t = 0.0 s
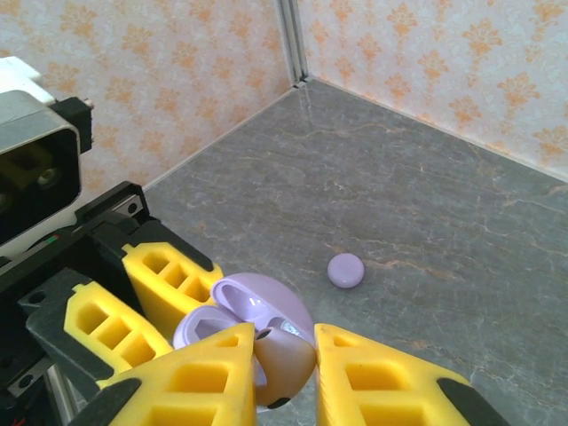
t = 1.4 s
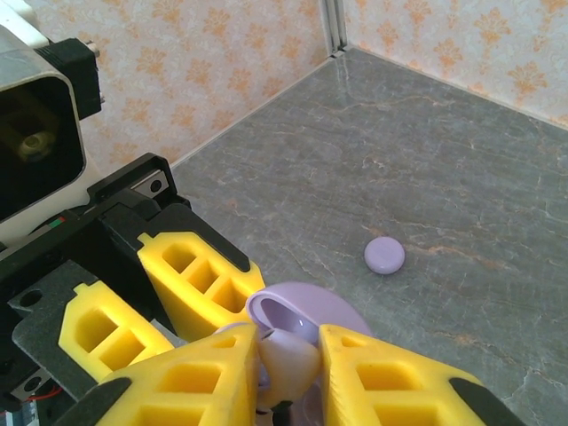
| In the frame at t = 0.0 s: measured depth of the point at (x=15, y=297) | 13.3cm |
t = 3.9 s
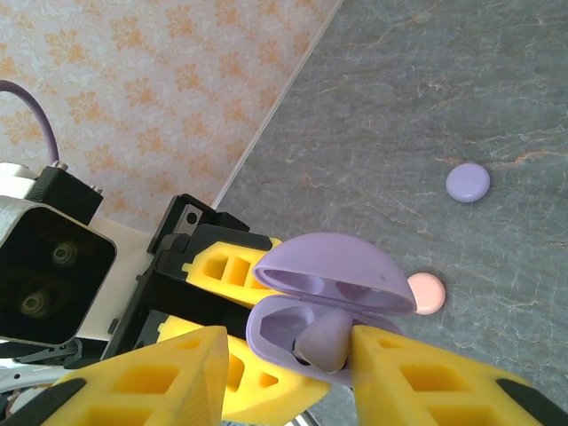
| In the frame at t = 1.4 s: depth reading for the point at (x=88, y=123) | 62.2cm |
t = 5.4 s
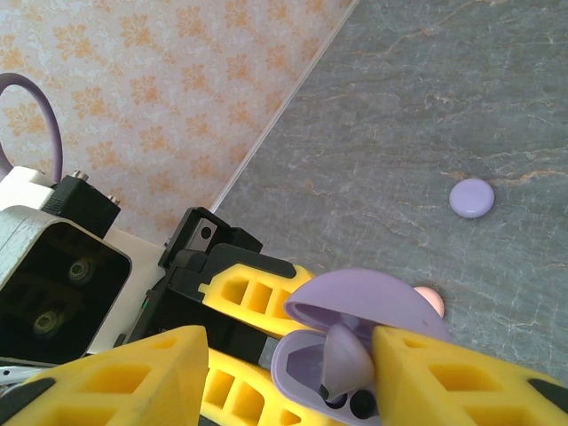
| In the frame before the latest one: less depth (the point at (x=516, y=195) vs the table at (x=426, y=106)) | the point at (x=516, y=195) |
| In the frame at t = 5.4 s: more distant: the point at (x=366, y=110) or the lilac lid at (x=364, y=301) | the point at (x=366, y=110) |
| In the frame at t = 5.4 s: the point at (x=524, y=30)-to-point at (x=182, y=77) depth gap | 18.2cm |
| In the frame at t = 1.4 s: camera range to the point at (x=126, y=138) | 67.7cm |
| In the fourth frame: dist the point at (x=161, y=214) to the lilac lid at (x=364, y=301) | 73.4cm |
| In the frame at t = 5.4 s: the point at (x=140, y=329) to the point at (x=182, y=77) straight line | 60.4cm |
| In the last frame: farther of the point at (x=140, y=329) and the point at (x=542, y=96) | the point at (x=542, y=96) |
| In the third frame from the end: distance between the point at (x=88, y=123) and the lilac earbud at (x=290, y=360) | 67.6cm |
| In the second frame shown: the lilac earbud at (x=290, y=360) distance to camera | 8.3cm |
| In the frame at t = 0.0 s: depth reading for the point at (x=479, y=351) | 38.8cm |
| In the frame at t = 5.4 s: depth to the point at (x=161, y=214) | 76.3cm |
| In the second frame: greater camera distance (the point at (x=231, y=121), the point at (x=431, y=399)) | the point at (x=231, y=121) |
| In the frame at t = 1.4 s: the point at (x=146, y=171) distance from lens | 15.2cm |
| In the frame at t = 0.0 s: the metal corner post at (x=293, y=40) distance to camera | 81.5cm |
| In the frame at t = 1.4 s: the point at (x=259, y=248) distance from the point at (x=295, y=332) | 41.5cm |
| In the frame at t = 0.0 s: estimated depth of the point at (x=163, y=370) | 6.7cm |
